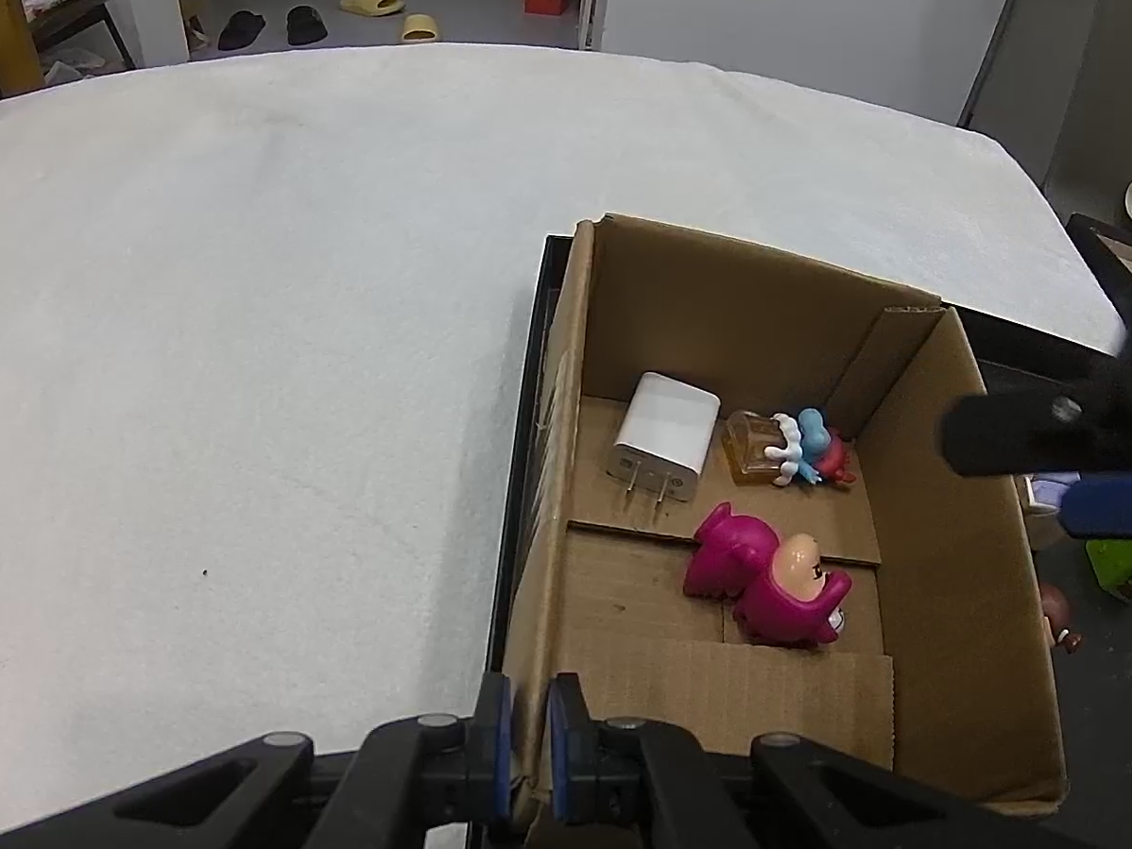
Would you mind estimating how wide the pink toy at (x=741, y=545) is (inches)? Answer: Approximately 0.9 inches
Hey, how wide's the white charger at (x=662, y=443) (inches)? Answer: Approximately 1.4 inches
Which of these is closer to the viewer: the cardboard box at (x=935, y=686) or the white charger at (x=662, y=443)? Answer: The cardboard box
